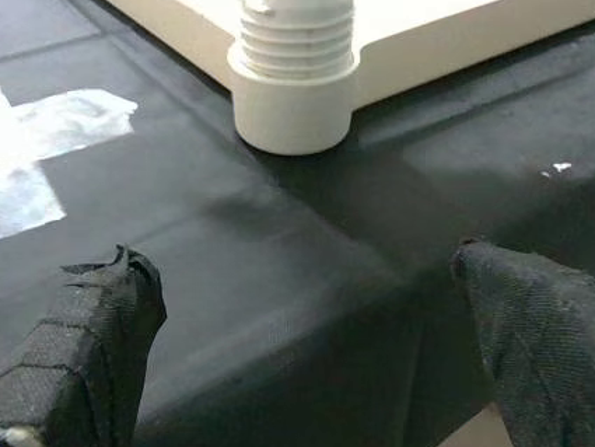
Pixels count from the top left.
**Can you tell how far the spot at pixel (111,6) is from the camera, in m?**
0.394 metres

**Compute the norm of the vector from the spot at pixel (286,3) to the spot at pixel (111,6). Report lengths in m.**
0.248 metres

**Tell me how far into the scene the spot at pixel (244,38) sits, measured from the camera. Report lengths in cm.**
21.4 centimetres

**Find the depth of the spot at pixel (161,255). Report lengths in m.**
0.192 metres

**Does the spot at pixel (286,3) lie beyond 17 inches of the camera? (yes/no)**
No

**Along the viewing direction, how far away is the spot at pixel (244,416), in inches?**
6.3 inches

